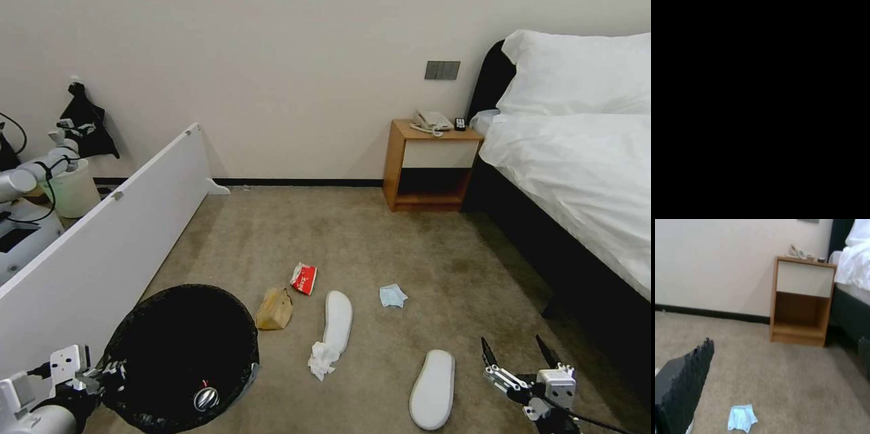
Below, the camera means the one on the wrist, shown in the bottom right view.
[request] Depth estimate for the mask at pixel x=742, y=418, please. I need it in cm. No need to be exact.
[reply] 68
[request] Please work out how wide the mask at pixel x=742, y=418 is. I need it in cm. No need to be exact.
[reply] 11
